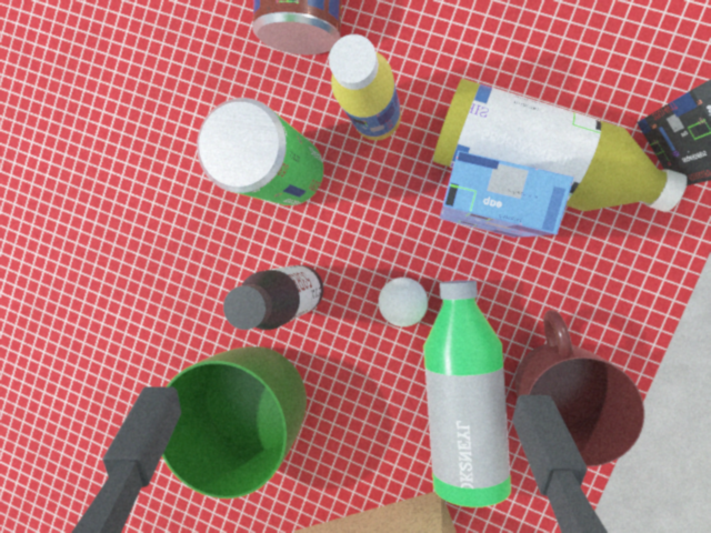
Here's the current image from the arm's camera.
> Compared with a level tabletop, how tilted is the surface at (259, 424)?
0°
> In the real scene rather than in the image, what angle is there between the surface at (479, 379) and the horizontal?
18°
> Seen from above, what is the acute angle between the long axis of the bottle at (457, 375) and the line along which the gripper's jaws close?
84°
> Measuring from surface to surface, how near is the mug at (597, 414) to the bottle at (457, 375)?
1 cm
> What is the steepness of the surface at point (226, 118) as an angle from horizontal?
0°
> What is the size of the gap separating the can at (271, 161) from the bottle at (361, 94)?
4 cm
